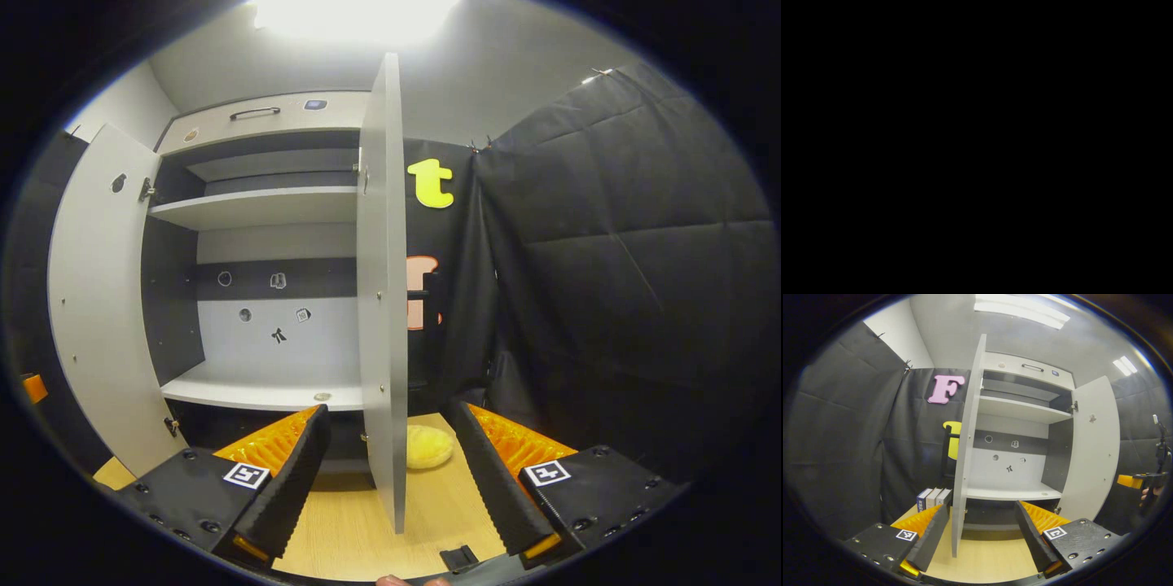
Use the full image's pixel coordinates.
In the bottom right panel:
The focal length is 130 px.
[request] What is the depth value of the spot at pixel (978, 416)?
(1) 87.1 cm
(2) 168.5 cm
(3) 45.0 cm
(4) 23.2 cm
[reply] (1)
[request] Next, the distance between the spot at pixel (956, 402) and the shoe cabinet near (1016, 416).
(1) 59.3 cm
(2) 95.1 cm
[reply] (1)
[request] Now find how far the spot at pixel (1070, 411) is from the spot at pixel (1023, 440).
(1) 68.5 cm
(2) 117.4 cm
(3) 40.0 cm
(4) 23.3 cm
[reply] (3)
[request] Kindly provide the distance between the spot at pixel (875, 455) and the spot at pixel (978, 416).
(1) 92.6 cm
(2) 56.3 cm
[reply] (1)
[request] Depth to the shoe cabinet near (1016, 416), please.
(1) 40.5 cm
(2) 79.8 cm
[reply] (2)
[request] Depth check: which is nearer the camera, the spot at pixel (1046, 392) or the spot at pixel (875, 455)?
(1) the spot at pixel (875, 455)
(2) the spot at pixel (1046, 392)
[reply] (2)
